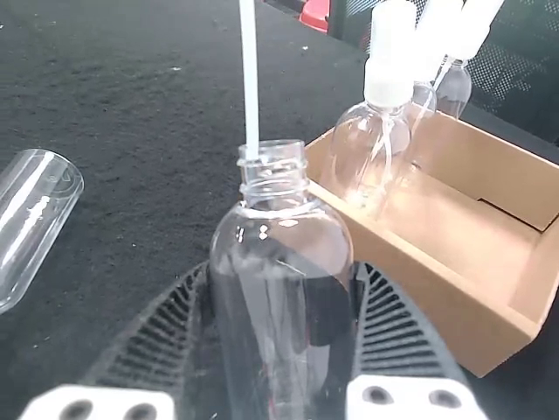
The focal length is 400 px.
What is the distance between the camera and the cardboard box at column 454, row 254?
26.1 centimetres.
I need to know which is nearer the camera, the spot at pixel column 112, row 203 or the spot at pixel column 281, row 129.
The spot at pixel column 112, row 203.
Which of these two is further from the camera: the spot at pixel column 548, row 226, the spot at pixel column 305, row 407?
The spot at pixel column 548, row 226.
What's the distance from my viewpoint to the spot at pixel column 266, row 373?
12.0 centimetres.
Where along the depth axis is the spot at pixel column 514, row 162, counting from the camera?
27.1 centimetres.
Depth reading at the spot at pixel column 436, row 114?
27.3 centimetres.
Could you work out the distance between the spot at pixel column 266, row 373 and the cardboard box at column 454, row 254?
18.7 centimetres.
